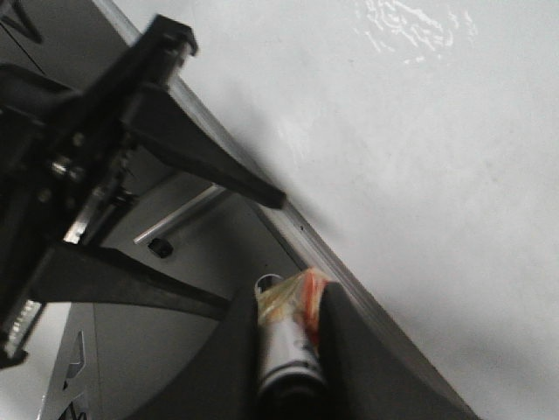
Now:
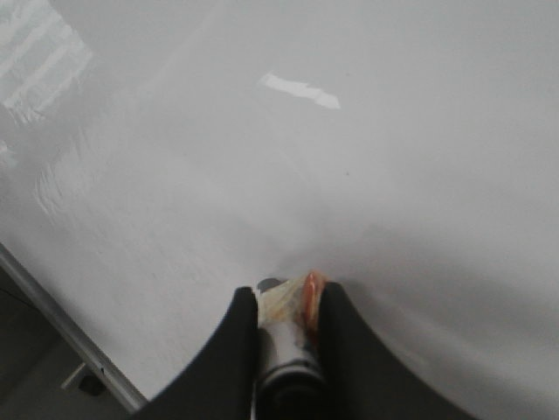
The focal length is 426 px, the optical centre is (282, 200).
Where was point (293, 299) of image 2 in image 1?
moved
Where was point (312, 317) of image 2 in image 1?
on the gripper
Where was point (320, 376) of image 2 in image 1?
on the gripper
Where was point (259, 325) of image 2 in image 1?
on the gripper
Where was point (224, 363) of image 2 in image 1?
on the gripper
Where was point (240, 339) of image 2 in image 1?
on the gripper
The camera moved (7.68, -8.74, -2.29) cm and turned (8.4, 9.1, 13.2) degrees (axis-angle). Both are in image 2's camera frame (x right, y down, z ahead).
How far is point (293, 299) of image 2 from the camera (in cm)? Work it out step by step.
Match in image 1: it moved, so can't triangulate
Depth by eye ≈ 11.6 cm
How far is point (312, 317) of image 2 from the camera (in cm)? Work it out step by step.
Match in image 1: it moves with the camera, so can't triangulate
Depth by eye ≈ 9.9 cm
